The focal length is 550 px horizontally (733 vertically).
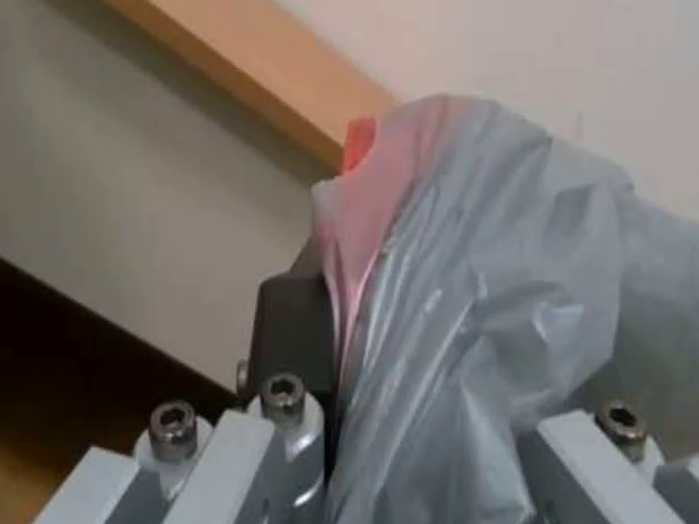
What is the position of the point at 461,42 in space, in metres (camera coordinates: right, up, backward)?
(0.126, 0.188, -0.636)

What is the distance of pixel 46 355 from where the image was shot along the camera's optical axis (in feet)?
1.89

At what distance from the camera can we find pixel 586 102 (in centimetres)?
68.2

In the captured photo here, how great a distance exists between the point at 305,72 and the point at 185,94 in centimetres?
11.9

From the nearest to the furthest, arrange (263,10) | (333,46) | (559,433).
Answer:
1. (559,433)
2. (263,10)
3. (333,46)

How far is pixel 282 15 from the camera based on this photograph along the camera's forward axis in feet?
1.79

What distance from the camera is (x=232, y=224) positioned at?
33.1 cm

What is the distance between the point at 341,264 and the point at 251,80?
0.20m

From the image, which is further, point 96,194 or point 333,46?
point 333,46

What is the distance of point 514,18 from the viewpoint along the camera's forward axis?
2.092 feet

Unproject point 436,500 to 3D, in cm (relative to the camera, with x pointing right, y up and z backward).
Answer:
(1.5, -3.2, -9.9)

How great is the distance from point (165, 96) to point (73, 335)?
0.40 m

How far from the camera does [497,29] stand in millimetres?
638

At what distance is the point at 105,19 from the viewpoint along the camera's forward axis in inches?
11.17

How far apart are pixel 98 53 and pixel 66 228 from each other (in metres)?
0.08

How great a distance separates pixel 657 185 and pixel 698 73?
0.11 metres

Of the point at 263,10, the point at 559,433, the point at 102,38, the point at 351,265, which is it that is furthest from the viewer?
the point at 263,10

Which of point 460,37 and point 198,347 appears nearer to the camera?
point 198,347

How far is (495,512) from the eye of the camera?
97 mm

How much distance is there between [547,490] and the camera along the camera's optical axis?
9.5 cm

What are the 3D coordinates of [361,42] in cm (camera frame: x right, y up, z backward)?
(1.3, 18.4, -61.9)

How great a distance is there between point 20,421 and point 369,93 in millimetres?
411

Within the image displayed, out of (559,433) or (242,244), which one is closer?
(559,433)
